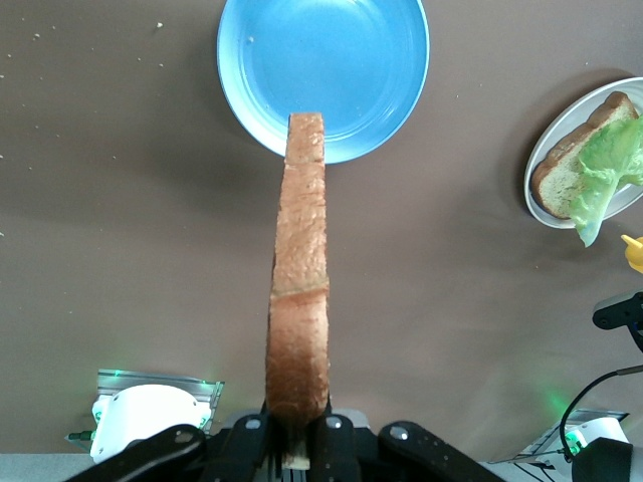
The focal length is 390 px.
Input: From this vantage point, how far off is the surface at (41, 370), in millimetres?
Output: 578 millimetres.
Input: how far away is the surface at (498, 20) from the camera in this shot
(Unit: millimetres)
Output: 382 millimetres.
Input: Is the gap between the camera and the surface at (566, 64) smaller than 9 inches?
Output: No.
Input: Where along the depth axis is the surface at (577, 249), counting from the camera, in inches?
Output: 23.3 inches.
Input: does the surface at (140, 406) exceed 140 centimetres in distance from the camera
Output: No.
